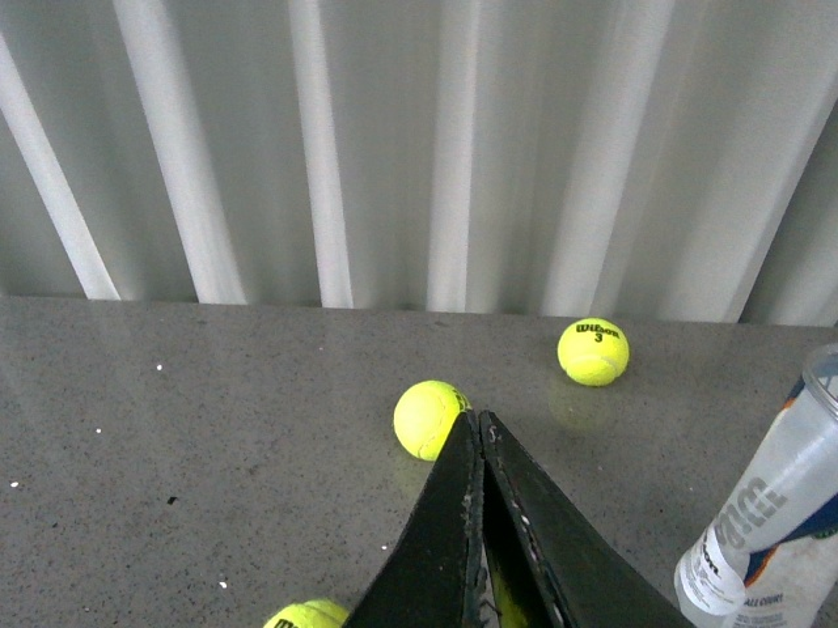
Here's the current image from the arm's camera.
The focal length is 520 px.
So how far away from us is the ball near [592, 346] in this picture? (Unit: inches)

20.1 inches

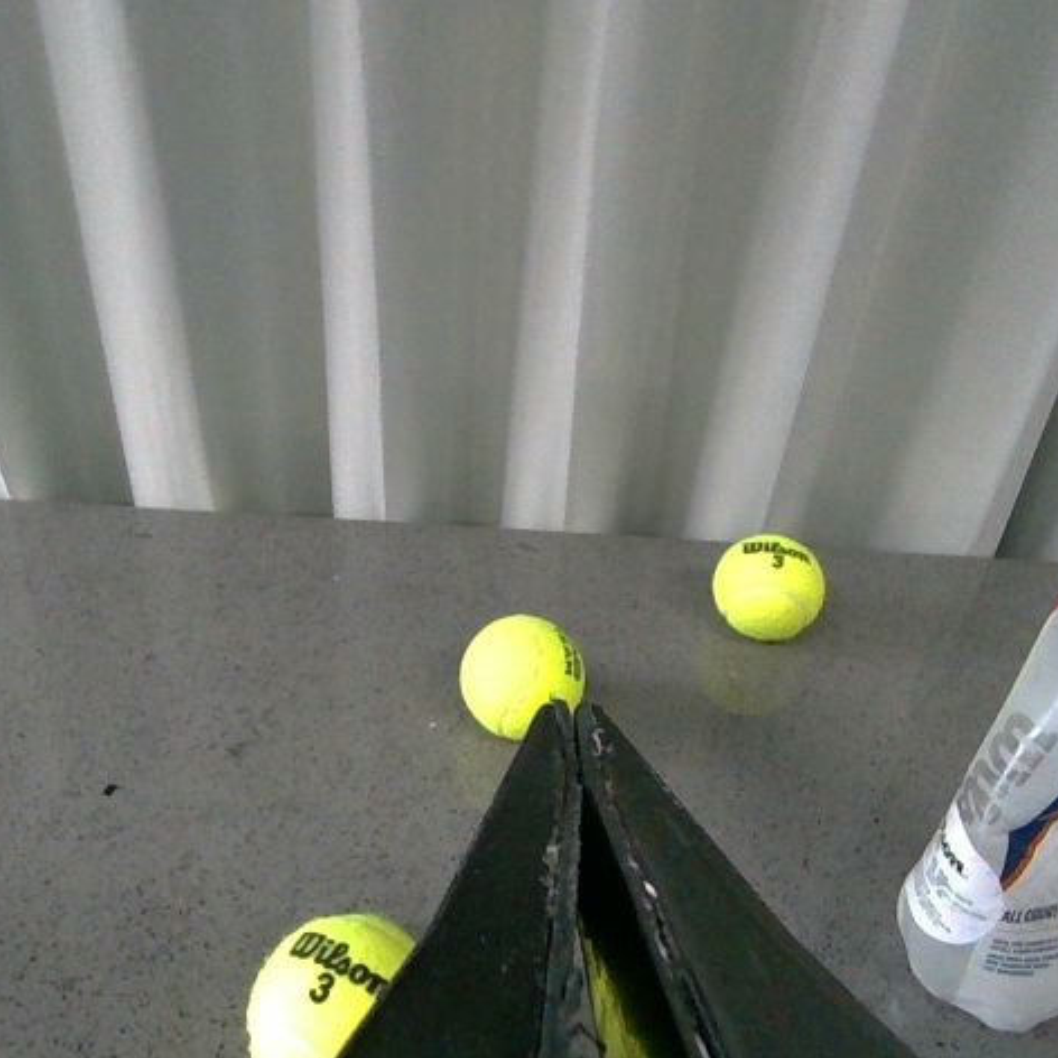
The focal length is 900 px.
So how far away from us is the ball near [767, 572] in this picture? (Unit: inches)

21.9 inches

